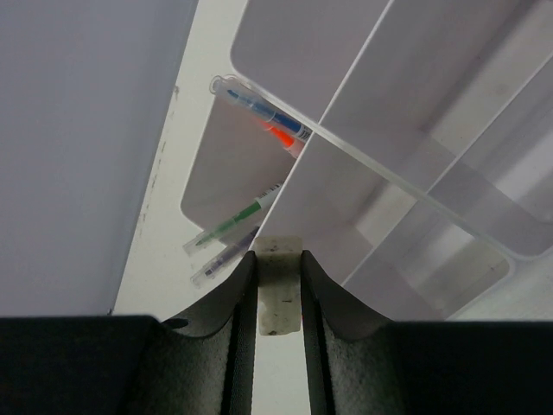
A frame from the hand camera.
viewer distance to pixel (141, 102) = 0.47 m.
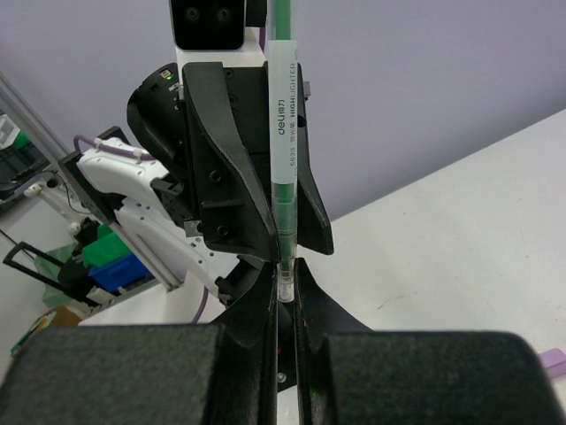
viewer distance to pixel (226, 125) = 0.17 m.
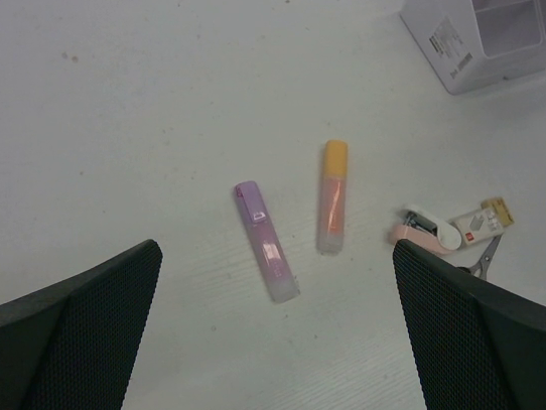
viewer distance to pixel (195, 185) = 0.39 m.
